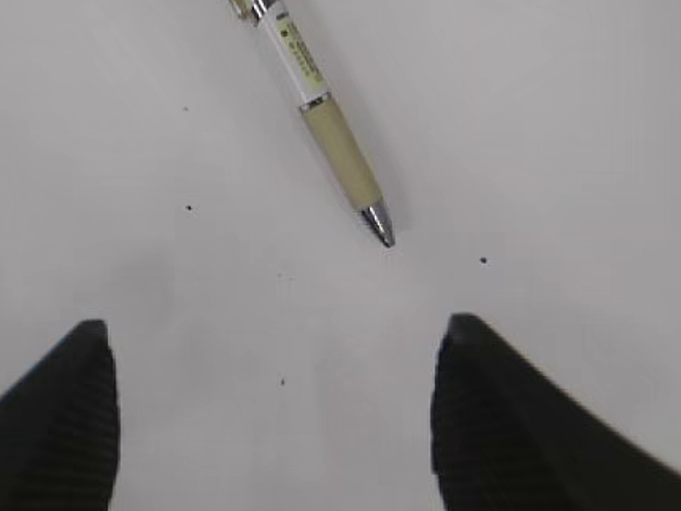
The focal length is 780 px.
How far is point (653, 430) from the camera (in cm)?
27.3
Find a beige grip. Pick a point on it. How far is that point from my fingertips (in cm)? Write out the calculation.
Where the fingertips would meet: pixel (272, 340), depth: about 12.1 cm
Beige grip: pixel (327, 122), depth: about 25.1 cm
Forward = object depth - fingertip depth = 25.1 - 12.1 = 13.0 cm
Right of the fingertips: about 1.7 cm
Down from the fingertips: about -4.3 cm
Straight-line distance = sqrt(forward^2 + right^2 + down^2) = sqrt(13.0^2 + 1.7^2 + (-4.3)^2) = 13.8 cm
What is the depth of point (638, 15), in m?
0.26
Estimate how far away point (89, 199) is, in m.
0.26
